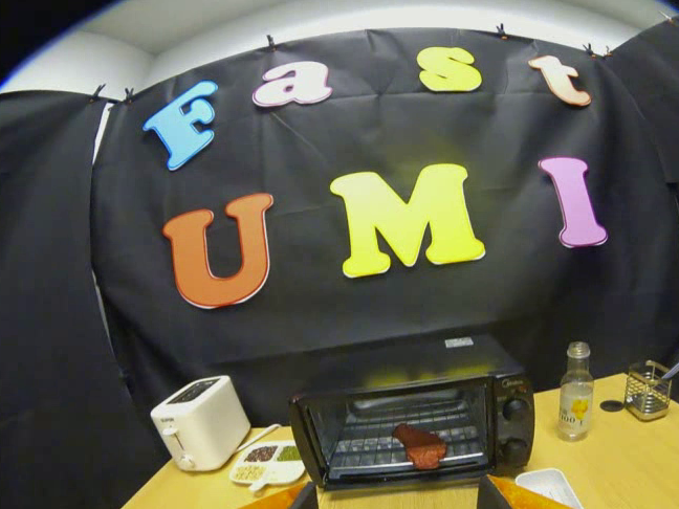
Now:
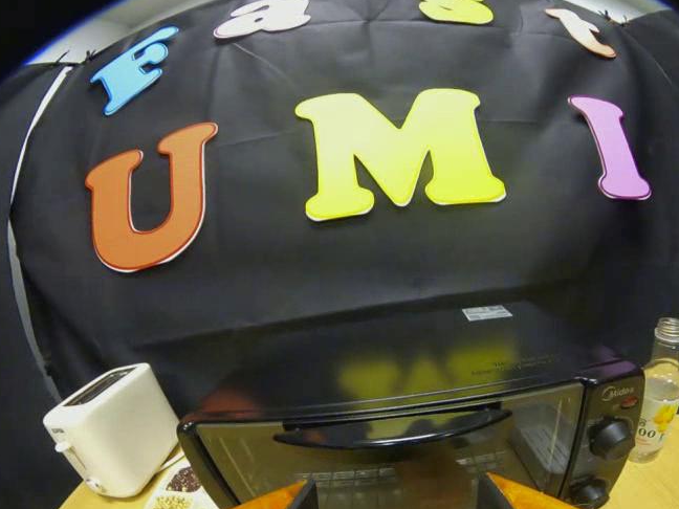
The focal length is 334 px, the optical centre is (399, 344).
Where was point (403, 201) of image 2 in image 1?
[411, 263]
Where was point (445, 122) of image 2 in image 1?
[441, 196]
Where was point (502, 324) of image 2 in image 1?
[468, 349]
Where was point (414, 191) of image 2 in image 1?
[418, 254]
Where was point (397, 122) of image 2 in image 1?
[405, 197]
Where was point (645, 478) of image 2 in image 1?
[572, 452]
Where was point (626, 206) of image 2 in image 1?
[585, 251]
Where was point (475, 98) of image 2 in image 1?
[463, 172]
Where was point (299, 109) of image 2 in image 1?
[332, 186]
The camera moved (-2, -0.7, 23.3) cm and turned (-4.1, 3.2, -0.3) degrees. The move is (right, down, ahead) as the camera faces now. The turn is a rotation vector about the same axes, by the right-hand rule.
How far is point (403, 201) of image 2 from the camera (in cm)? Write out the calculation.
Same point in image 1: (411, 263)
Lens distortion: too large to triangulate
Estimated depth ≈ 48.6 cm
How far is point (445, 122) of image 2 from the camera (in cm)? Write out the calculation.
Same point in image 1: (441, 196)
Lens distortion: too large to triangulate
Estimated depth ≈ 45.8 cm
